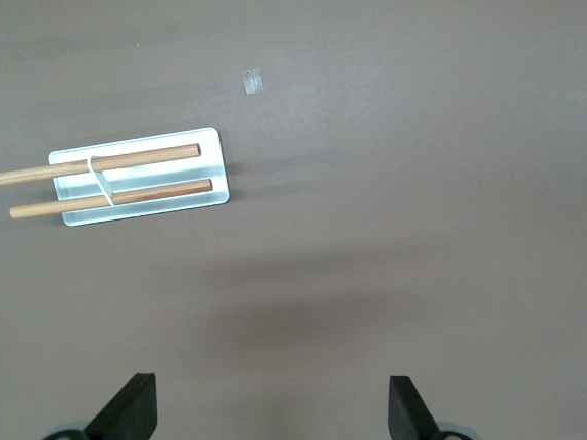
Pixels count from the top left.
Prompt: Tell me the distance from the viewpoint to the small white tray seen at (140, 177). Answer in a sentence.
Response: In camera coordinates, the small white tray seen at (140, 177) has a depth of 0.551 meters.

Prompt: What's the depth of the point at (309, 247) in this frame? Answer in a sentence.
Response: The distance from the camera to the point at (309, 247) is 0.570 meters.

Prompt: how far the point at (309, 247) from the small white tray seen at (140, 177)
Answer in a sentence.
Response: Measured in 3D, the distance from the point at (309, 247) to the small white tray seen at (140, 177) is 0.256 meters.

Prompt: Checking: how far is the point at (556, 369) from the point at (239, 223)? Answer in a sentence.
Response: As the crow flies, the point at (556, 369) to the point at (239, 223) is 0.532 meters.

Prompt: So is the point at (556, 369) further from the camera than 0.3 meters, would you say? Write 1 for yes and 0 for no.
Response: 1

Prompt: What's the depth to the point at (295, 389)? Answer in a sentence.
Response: Measured from the camera, the point at (295, 389) is 0.599 meters away.

